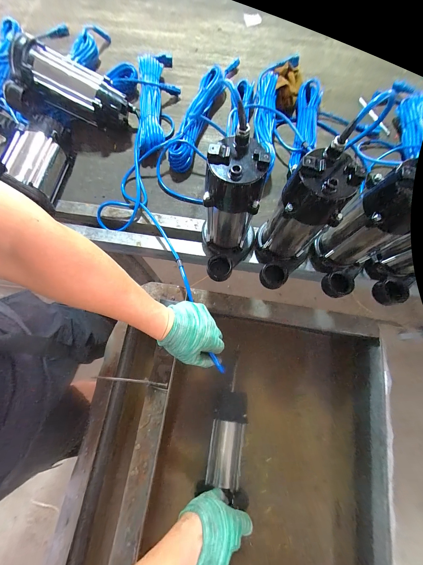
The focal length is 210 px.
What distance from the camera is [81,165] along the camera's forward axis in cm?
58.1

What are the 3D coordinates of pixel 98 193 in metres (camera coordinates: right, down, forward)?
(-0.295, -0.234, 0.552)

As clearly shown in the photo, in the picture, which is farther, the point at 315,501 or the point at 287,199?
the point at 315,501

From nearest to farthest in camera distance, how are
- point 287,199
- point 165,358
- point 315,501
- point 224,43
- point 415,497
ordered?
point 287,199
point 165,358
point 315,501
point 224,43
point 415,497

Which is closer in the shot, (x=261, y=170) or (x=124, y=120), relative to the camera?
(x=261, y=170)

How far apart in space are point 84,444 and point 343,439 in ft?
1.96

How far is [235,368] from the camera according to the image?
583 millimetres

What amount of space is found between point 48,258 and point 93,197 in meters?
0.42

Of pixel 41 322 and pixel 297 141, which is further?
pixel 297 141

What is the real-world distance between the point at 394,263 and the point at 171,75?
86.1 centimetres

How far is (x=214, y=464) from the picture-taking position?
0.50 m

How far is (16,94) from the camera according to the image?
1.666 feet

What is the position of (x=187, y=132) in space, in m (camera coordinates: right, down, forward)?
(-0.066, -0.402, 0.566)

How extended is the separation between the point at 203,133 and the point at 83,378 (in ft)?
3.33

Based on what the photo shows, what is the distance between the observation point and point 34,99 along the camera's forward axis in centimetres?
52.6

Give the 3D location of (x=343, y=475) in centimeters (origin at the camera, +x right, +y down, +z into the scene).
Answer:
(32.6, 47.5, 52.0)

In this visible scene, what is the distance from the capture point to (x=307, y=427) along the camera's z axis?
0.56 meters

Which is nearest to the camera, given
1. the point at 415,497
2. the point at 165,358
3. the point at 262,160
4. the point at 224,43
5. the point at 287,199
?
the point at 262,160

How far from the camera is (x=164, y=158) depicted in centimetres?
57.6

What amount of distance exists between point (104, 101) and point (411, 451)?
1.99m

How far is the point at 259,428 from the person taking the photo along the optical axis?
568mm

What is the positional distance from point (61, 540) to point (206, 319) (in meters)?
0.47

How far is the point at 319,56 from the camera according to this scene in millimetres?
696
